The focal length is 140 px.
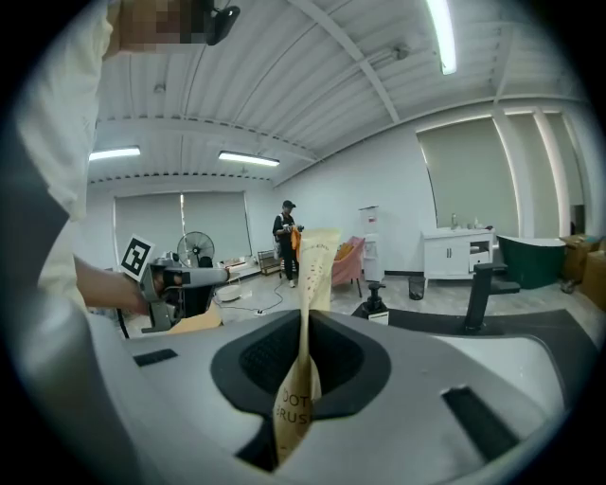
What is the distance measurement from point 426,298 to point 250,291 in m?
3.078

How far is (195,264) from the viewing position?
115.30 inches

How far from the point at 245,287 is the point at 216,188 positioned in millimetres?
2673

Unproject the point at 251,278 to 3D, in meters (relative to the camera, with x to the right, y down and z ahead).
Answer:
(-1.436, 1.108, 3.693)

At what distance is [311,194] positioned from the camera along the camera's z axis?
3.657 metres

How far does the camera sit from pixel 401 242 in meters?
2.303

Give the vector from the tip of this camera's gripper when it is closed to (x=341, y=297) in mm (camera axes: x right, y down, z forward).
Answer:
(580, 861, 1956)

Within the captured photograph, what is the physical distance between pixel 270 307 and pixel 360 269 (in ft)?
4.936

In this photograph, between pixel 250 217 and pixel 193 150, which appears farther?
pixel 250 217

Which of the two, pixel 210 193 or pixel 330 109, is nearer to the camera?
pixel 330 109

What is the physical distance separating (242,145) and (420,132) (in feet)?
10.761

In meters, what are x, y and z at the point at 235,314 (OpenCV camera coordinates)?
(-1.054, 1.161, 1.921)

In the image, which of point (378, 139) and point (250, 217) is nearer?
point (378, 139)

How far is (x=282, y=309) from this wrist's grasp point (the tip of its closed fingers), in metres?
2.140

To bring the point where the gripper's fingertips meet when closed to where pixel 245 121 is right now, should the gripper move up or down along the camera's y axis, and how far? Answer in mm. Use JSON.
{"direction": "up", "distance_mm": 1856}

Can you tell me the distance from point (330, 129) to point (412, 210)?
6.883 feet

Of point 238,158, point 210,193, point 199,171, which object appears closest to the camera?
point 238,158

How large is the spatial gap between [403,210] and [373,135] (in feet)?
5.187

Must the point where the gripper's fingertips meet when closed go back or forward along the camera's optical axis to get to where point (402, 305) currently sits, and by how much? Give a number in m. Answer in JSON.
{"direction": "forward", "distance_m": 1.401}

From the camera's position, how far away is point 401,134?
6.396 feet

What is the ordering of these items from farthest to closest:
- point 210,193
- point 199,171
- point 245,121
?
1. point 210,193
2. point 199,171
3. point 245,121

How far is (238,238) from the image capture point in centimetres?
392.8

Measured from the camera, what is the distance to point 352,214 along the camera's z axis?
293.0 centimetres

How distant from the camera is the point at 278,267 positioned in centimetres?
418.6

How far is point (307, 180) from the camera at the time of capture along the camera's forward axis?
3.665 meters

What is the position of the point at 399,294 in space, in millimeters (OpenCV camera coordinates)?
(1392, 816, 1789)

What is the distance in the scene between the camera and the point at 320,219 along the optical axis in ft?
11.667
